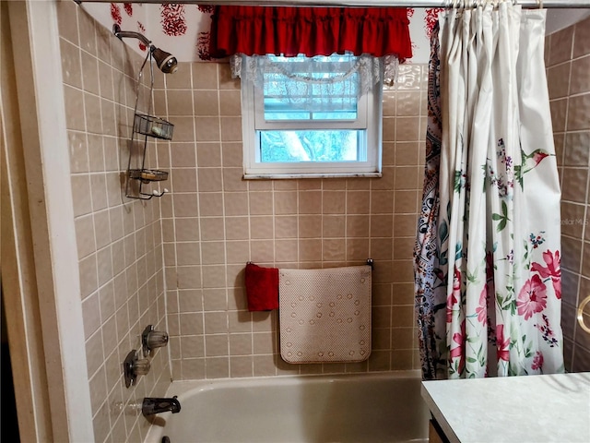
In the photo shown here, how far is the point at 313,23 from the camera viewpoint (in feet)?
5.19

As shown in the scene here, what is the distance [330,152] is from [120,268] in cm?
110

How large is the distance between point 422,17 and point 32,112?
1634 millimetres

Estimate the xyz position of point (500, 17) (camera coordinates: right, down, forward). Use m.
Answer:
(0.57, -0.57, 1.02)

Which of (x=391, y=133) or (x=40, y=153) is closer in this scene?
(x=40, y=153)

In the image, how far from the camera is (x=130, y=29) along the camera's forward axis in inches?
55.9

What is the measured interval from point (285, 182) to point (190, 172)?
449mm

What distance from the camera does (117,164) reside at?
1251 mm

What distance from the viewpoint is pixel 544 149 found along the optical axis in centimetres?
107

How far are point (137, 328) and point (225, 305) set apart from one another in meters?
0.48

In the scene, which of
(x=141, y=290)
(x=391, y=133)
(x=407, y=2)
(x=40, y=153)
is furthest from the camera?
(x=391, y=133)

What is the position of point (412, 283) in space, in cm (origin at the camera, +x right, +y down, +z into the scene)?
(60, 32, 186)

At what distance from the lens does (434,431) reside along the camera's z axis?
3.24 feet

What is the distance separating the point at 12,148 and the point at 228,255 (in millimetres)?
1081

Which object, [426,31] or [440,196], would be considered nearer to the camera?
[440,196]

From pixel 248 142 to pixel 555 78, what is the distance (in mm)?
1237

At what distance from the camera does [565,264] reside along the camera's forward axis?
1.21 meters

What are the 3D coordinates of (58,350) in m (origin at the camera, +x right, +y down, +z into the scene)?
(-0.57, 0.31, 0.88)

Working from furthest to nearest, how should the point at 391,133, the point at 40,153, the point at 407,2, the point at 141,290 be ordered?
1. the point at 391,133
2. the point at 141,290
3. the point at 407,2
4. the point at 40,153

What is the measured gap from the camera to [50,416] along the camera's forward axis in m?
0.90

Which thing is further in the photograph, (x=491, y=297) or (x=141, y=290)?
(x=141, y=290)

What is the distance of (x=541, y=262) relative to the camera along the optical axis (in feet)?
3.67

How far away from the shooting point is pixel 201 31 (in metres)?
1.63
